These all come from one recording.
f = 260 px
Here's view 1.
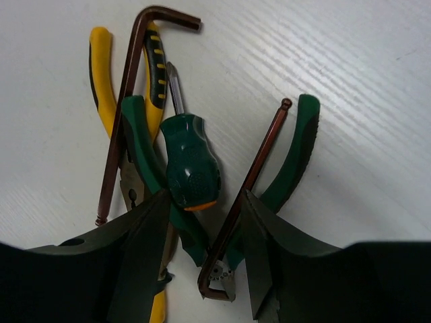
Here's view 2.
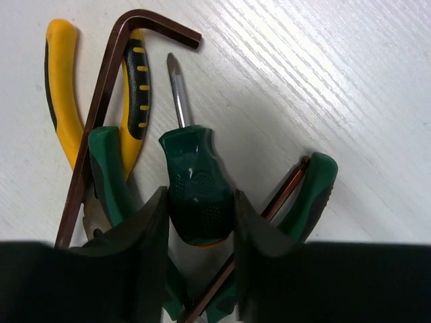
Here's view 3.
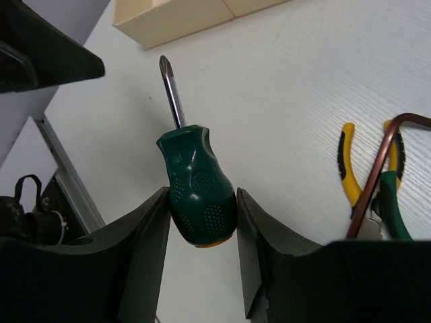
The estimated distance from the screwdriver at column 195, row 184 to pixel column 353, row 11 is 29.6 cm.
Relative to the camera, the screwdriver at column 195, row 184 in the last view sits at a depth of 12.2 cm.
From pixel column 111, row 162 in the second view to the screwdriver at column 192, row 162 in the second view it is 4.0 cm.
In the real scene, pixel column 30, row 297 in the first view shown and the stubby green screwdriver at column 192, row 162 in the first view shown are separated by 11.4 cm, point to point.
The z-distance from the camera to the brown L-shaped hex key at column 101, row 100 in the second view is 13.0 cm.
